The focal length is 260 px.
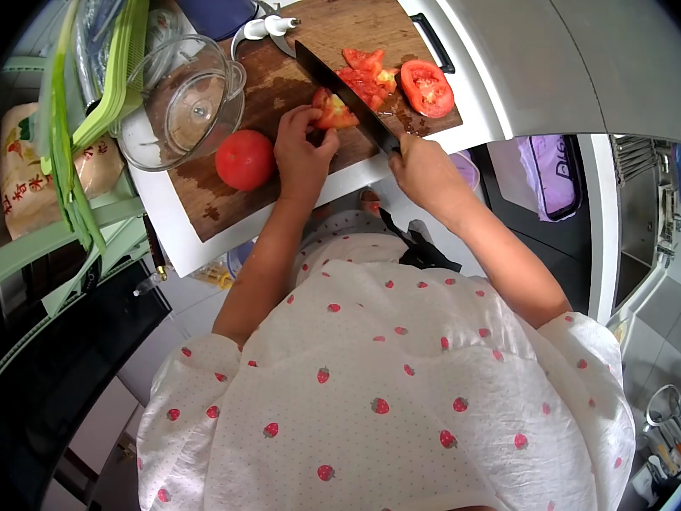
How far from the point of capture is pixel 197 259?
404mm

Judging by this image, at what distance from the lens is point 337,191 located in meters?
0.386

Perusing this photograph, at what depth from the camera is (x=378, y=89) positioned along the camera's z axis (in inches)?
12.07

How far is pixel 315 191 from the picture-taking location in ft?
0.975

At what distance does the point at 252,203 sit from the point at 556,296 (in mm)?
408

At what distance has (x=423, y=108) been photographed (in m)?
0.296

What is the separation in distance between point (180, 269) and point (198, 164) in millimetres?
197

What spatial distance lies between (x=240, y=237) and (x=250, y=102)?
20.7 cm

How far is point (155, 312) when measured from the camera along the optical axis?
47.72 inches

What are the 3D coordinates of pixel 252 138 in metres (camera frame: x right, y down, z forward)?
(-0.110, -0.146, 0.289)

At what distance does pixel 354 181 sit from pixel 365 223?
303 mm

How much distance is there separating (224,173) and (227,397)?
26.7cm

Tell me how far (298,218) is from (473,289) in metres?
0.201

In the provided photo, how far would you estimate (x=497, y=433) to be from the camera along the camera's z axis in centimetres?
10.4

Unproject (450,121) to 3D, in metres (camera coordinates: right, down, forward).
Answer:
(0.160, -0.203, 0.330)

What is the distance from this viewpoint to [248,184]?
323 millimetres

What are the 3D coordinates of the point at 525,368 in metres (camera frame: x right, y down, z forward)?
(0.130, 0.079, 0.139)

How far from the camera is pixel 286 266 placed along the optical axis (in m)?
0.301
